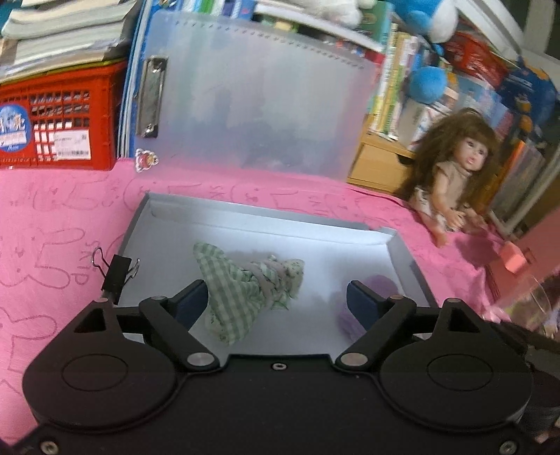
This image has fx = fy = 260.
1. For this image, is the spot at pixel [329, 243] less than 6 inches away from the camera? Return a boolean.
false
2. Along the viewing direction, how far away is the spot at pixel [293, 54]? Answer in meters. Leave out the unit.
0.292
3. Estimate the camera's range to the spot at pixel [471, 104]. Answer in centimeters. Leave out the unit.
40.5
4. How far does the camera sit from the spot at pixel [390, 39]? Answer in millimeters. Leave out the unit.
351
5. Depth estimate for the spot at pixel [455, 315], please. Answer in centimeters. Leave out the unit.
7.6
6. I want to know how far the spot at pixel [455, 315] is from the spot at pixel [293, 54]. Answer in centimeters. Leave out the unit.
33.7
